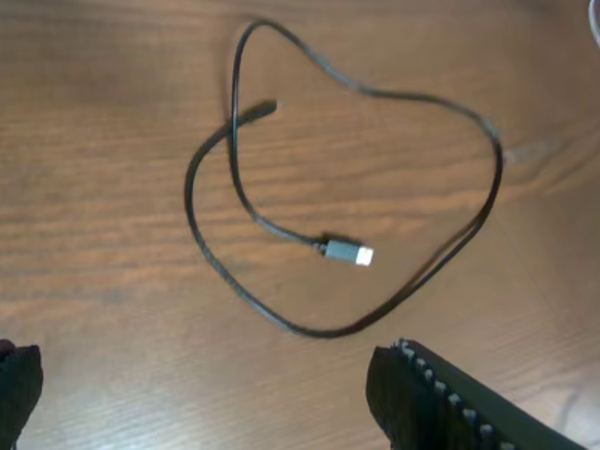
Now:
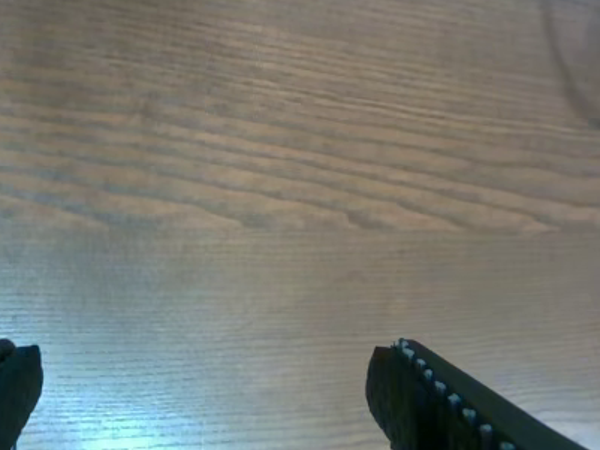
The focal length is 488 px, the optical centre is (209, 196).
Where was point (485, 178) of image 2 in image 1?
[345, 192]
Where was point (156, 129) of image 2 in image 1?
out of view
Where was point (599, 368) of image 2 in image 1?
[512, 344]
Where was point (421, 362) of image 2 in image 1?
on the gripper
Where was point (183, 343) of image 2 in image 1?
[65, 439]
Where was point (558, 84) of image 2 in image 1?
[395, 87]
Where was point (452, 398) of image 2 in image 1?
on the gripper
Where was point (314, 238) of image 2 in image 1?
[182, 296]
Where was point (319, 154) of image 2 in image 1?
[167, 213]
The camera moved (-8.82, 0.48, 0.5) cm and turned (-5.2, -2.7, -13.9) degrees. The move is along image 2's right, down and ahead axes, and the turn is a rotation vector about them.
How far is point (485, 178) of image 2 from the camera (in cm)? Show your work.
Same point in image 1: (345, 192)
Lens distortion: small
Corrected for the turn = (345, 192) rotated by (5.2, 2.7, 13.9) degrees = (372, 184)
Disparity in x = 372 - 485 = -113 px
Pixels from centre = 372 - 209 = 163 px
Depth = (focal length * move right - pixels from centre * move ahead) / disparity = (488 * (-8.82) - 163 * 0.5) / (-113) = (-4304.16 - 81.5) / (-113) = -4385.66 / (-113) = 38.8 cm
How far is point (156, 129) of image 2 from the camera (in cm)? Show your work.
Same point in image 1: out of view, so can't triangulate
Estimated depth: about 30.5 cm
